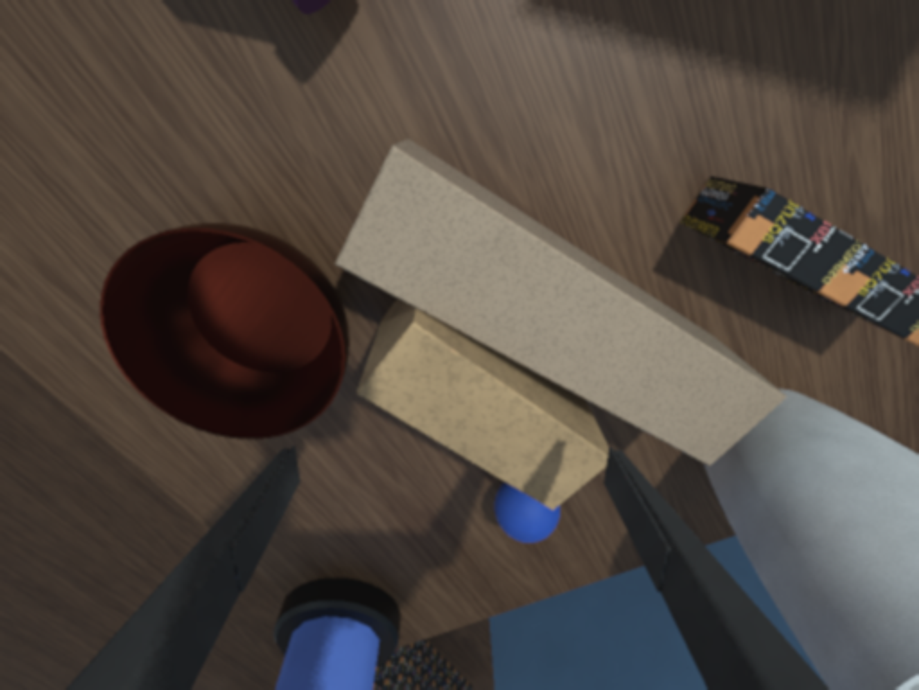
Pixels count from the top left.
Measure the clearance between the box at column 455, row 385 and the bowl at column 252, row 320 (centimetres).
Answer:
0.9
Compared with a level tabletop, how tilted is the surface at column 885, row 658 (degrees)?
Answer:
90
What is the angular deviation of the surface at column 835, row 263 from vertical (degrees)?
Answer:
90
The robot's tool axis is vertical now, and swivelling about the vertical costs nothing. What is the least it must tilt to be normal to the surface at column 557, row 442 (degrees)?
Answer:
0
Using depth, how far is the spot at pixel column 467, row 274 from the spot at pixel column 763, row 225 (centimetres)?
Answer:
11.3
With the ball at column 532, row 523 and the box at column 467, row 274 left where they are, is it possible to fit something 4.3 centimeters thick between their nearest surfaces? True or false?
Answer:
True.
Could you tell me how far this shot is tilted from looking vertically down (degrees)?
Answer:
27
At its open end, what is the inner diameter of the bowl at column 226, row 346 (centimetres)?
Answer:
9.4
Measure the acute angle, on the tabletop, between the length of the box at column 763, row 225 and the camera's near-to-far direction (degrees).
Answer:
63
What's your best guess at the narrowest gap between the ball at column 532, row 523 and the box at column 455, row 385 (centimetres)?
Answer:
3.2
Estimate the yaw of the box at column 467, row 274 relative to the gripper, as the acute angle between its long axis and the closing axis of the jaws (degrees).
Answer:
30
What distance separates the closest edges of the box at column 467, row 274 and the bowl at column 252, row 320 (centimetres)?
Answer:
1.8
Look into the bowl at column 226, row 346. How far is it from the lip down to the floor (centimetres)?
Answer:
3.6
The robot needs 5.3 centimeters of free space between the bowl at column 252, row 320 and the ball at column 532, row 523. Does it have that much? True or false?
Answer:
True.
